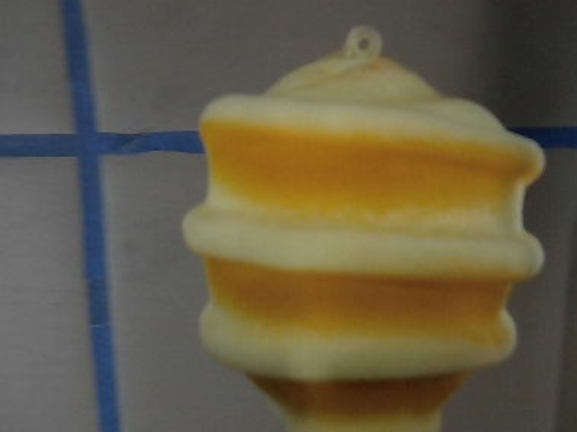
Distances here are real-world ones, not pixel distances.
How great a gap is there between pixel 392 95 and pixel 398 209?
0.059 feet

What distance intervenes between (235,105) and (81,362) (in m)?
0.26

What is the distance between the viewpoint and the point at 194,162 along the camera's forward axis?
313mm

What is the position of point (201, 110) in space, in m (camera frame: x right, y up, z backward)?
(-0.038, 0.046, -0.306)

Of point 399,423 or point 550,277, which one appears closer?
point 399,423

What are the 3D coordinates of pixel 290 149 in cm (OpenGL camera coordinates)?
(0.0, 1.0, -10.3)

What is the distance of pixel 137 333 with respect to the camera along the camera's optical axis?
0.34 meters

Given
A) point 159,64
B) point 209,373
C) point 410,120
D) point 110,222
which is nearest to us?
point 410,120

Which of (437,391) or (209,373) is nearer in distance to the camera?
(437,391)

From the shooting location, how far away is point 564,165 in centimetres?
32.0

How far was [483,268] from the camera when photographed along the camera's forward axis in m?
0.11

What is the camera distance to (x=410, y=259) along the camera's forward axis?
10.1cm

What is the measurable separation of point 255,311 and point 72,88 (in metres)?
0.23

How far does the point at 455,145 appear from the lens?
104mm

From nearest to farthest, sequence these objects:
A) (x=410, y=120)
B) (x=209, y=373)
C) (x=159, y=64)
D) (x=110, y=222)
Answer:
(x=410, y=120) < (x=159, y=64) < (x=110, y=222) < (x=209, y=373)

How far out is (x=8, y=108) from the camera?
0.30m

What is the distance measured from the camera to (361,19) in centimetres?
29.7

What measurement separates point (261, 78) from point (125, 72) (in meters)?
0.06

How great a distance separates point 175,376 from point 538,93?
0.21 meters

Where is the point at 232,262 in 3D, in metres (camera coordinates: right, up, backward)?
(-0.008, -0.007, -0.105)

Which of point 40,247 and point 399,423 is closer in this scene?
point 399,423

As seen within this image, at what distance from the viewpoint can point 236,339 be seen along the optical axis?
0.348 ft

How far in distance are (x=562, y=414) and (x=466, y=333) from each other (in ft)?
0.93
